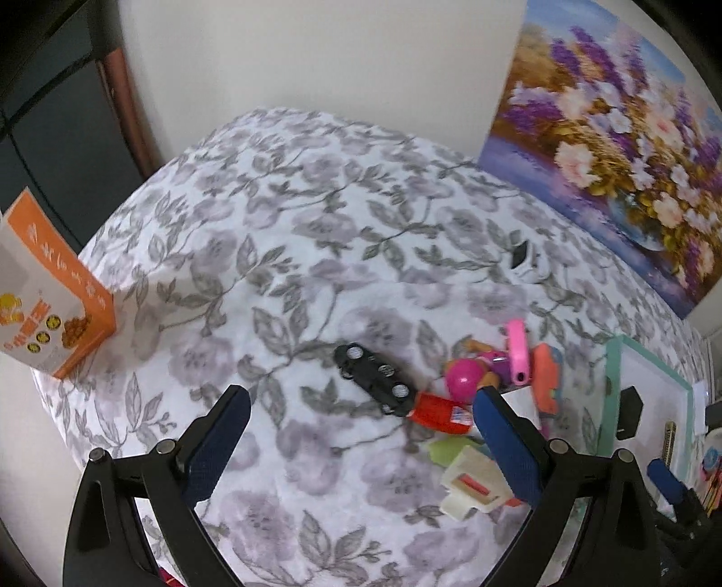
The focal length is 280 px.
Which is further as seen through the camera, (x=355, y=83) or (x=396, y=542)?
(x=355, y=83)

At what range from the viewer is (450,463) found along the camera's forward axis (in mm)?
187

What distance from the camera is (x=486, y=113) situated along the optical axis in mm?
332

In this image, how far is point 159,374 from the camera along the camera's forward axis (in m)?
0.213

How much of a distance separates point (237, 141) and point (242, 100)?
10.60 inches

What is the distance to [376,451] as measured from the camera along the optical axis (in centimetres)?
20.0

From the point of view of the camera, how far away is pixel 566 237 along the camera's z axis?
13.02 inches

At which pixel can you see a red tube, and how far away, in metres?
(438, 408), 0.199 metres

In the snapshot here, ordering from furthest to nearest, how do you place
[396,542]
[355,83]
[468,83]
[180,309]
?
[355,83]
[468,83]
[180,309]
[396,542]

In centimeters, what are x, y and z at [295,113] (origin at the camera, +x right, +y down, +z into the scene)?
(-13.3, -40.6, 45.4)

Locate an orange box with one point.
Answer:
(50, 303)

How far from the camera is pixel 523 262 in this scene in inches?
10.63

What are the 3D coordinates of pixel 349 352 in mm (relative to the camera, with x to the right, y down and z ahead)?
(-7, 31, 204)

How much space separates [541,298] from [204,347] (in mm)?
361

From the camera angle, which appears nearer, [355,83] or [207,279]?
[207,279]

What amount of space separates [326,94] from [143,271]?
46.4 centimetres

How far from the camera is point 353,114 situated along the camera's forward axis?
1.442 ft

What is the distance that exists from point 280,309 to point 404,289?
0.118m

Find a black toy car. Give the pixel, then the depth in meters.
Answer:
(374, 378), 0.201 meters

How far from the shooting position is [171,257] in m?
0.275
